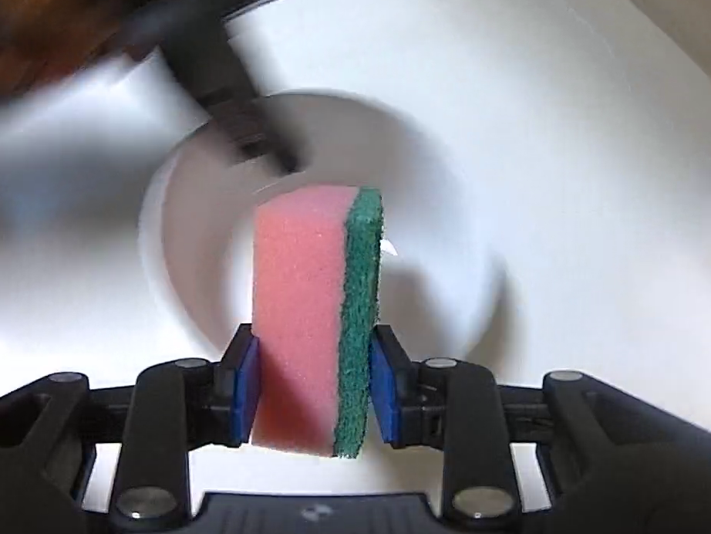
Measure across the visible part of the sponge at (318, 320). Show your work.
Real size ≈ 2.8 cm
Opposite edges: (251, 317), (375, 323)
Size in pixels = √((375 - 251)² + (323 - 317)²) = 124 px
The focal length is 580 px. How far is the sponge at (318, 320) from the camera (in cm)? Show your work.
Distance from the camera = focal length · real size / size in pixels = 580 · 2.8 / 124 = 13.1 cm
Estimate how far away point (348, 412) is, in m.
0.126
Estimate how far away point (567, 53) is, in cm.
45.5
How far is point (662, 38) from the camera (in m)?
0.423
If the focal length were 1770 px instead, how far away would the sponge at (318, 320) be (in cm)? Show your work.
Distance from the camera = focal length · real size / size in pixels = 1770 · 2.8 / 124 = 40.0 cm
